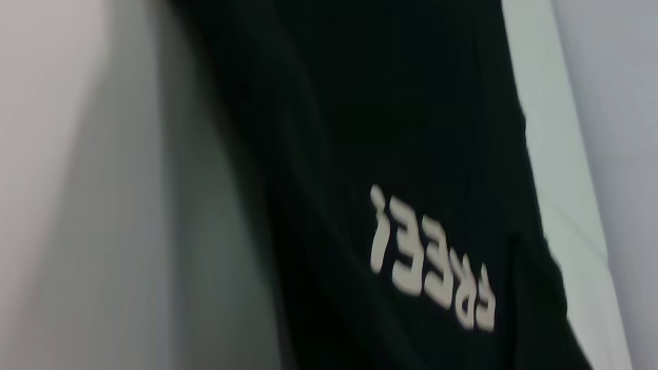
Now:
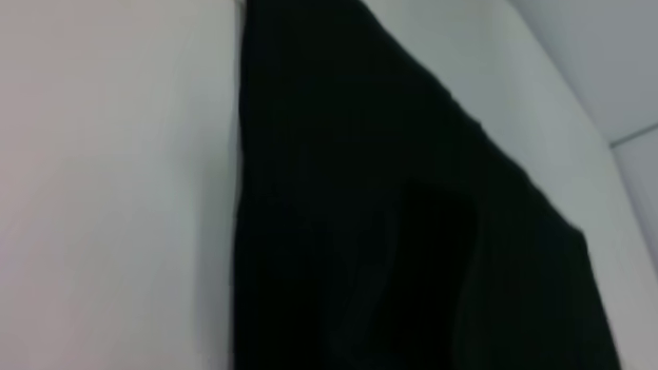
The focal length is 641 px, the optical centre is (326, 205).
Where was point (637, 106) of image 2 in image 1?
out of view
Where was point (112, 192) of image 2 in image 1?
out of view
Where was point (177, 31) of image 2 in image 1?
out of view
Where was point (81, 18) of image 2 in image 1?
out of view
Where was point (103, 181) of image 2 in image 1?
out of view
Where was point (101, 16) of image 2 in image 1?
out of view
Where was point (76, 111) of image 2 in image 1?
out of view
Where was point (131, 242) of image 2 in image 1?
out of view
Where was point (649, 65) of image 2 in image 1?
out of view
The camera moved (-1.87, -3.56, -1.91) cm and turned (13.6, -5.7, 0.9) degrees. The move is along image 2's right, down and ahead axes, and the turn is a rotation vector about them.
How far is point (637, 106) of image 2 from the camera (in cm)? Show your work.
Same point in image 1: out of view, so can't triangulate
Depth by eye ≈ 111.3 cm
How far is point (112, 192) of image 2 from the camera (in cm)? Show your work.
Same point in image 1: out of view, so can't triangulate
Depth by eye ≈ 21.7 cm
